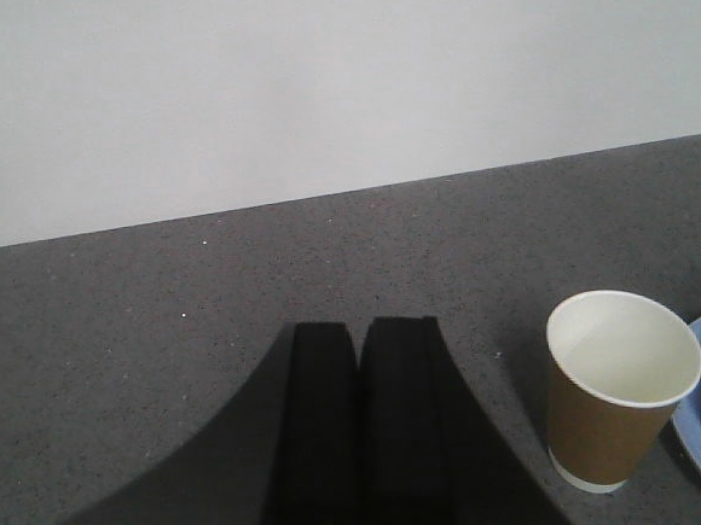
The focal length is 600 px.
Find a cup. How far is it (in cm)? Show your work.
Pixel: (626, 361)
Endpoints: (624, 292), (626, 479)
Apparent size = √((626 − 624)² + (479 − 292)²) = 187 px
Real size ≈ 12.7 cm
Depth = focal length × real size ÷ apparent size = 600 × 12.7 ÷ 187 = 40.7 cm
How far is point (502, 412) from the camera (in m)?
0.49
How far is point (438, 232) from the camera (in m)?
0.67
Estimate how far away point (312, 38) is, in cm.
61.4
